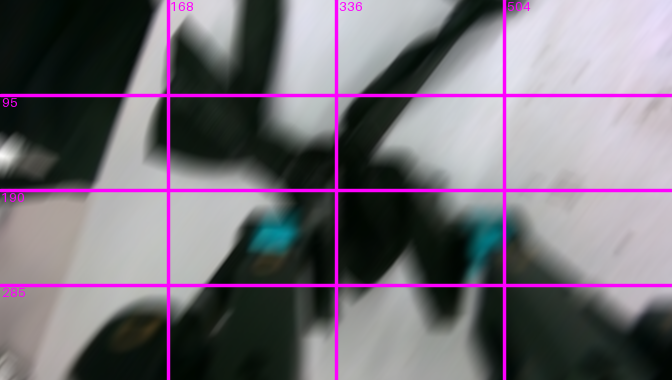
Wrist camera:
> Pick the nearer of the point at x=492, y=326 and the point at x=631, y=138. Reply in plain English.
Looking at the point at x=492, y=326 and the point at x=631, y=138, what sits nearer the lens is the point at x=492, y=326.
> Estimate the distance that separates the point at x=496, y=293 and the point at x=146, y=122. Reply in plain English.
The vector from the point at x=496, y=293 to the point at x=146, y=122 has a length of 13.9 cm.
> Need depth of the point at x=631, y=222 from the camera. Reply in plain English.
Measured from the camera, the point at x=631, y=222 is 9.8 cm away.
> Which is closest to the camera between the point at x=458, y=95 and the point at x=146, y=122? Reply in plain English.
In this photo, of the point at x=458, y=95 and the point at x=146, y=122, the one closer to the camera is the point at x=458, y=95.
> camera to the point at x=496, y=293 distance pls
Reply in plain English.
The point at x=496, y=293 has a depth from the camera of 6.3 cm.
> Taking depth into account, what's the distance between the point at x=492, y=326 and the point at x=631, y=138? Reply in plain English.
In the real scene, the point at x=492, y=326 and the point at x=631, y=138 are separated by 7.6 cm, point to point.
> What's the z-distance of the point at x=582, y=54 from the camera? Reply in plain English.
From the lens, the point at x=582, y=54 is about 10.1 cm away.
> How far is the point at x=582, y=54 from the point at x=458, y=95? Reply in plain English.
The straight-line distance between the point at x=582, y=54 and the point at x=458, y=95 is 3.6 cm.
